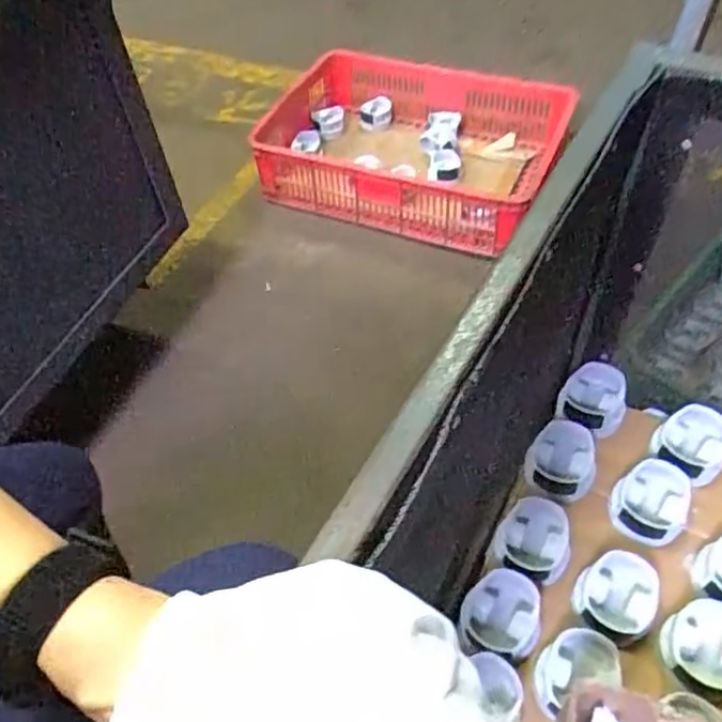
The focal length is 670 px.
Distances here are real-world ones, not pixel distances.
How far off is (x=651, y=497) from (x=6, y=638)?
59.9cm

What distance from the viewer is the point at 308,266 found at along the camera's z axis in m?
1.397

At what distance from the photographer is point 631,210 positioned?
62.1 centimetres

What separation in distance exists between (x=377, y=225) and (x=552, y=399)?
0.740 m

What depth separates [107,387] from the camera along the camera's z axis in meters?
1.156

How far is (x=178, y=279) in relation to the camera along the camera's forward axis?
51.74 inches

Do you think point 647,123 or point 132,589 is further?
point 647,123

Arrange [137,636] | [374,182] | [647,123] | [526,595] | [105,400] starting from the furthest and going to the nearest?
[374,182] → [105,400] → [526,595] → [647,123] → [137,636]

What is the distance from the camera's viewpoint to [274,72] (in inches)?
71.78

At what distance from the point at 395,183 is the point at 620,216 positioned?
0.792 metres

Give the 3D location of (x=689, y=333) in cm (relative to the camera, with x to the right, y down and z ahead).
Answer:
(55.4, -4.7, 112.9)

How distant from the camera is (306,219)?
144.0 centimetres

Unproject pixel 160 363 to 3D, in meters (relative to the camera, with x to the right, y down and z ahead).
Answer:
(-0.350, 0.004, 1.166)

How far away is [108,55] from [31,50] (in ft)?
0.299

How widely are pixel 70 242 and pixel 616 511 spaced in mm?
869

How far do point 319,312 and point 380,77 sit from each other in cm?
63.4

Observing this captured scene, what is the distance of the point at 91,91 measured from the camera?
813 millimetres

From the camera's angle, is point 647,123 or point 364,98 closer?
point 647,123

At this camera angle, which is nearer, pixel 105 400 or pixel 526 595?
pixel 526 595

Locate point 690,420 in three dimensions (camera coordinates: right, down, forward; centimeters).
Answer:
(36.3, 6.6, 73.9)

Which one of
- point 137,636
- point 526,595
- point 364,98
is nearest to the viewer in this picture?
point 137,636

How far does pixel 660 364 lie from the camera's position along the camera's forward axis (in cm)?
112.2

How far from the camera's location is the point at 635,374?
42.21 inches
